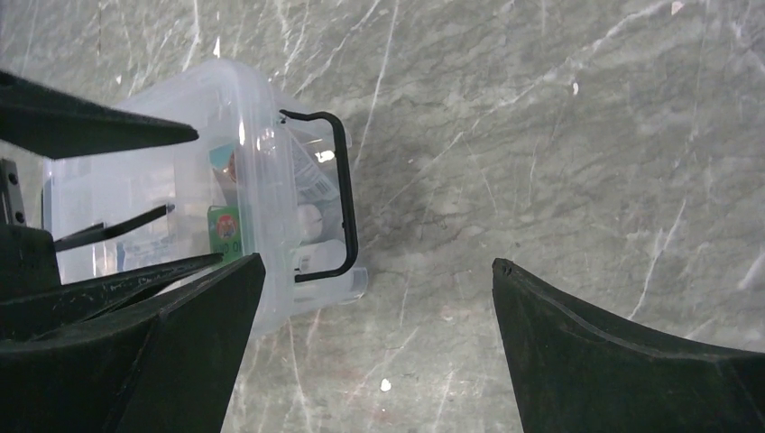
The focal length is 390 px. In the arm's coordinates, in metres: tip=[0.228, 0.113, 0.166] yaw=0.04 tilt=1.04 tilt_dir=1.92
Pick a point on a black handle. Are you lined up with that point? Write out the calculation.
Black handle: pixel (338, 131)
Going straight down, the gripper lands at: (480, 257)
Gap right in the picture: about -0.072 m
Gap up in the picture: about 0.083 m
Picture right, in the arm's axes = (cos(yaw), sin(yaw)) = (cos(0.04), sin(0.04)) = (0.999, 0.040)
Picture up, in the arm's axes = (-sin(yaw), cos(yaw)) = (-0.040, 0.999)
Move = gap right * picture right + gap up * picture up = -0.072 * (0.999, 0.040) + 0.083 * (-0.040, 0.999) = (-0.075, 0.080) m
New position = tip + move = (0.228, 0.113) + (-0.075, 0.080) = (0.153, 0.193) m
Length of the move = sqrt((-0.075)^2 + 0.080^2) = 0.110 m
Lined up (within 0.02 m)? 0.110 >= 0.02, so no
